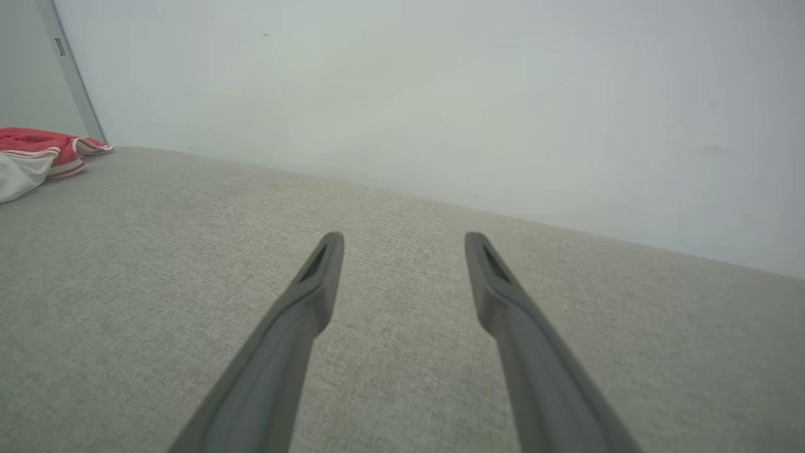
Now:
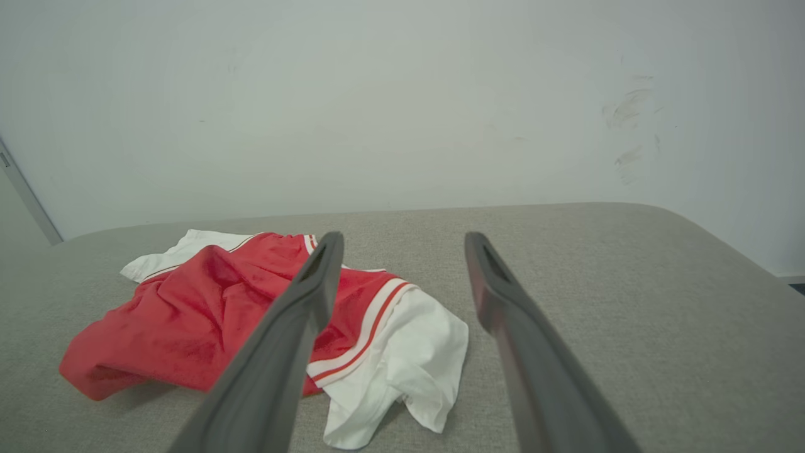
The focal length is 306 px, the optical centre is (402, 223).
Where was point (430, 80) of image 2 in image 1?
[606, 22]
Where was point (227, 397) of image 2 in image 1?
on the gripper
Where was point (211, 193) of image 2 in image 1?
[262, 131]
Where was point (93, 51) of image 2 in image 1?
out of view
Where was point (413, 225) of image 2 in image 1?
[542, 254]
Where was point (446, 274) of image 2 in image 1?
[647, 418]
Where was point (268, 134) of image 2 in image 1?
[343, 66]
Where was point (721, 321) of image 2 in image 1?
out of view
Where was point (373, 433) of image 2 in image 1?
out of view
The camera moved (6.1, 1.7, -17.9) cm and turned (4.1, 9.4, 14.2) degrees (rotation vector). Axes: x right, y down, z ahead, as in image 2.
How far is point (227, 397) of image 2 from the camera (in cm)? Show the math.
Same point in image 1: it moves with the camera, so can't triangulate
Estimated depth: about 5.6 cm
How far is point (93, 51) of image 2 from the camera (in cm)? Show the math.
Same point in image 1: out of view, so can't triangulate
Estimated depth: about 59.3 cm
